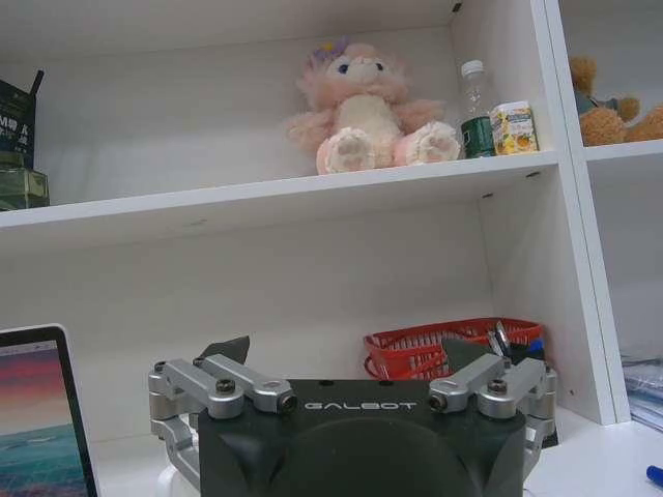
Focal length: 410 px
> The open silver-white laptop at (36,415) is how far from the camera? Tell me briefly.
The camera sees the open silver-white laptop at (36,415) at a depth of 339 mm.
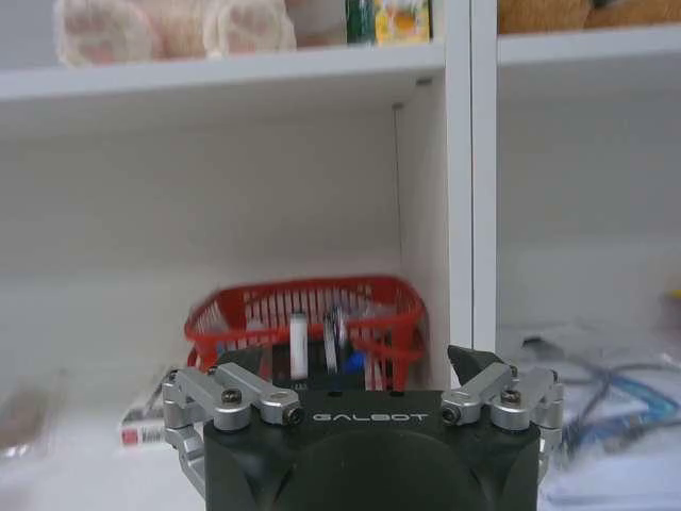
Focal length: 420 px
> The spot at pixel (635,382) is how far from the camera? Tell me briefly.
The camera sees the spot at pixel (635,382) at a depth of 415 mm.
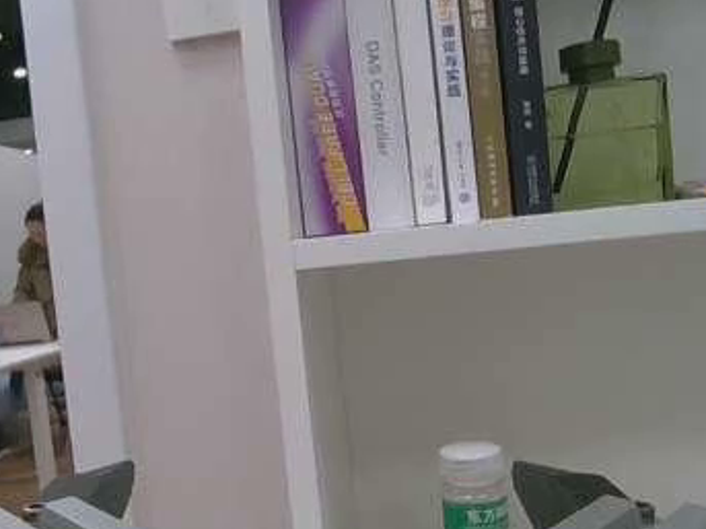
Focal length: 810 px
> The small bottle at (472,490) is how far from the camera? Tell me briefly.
The camera sees the small bottle at (472,490) at a depth of 498 mm.
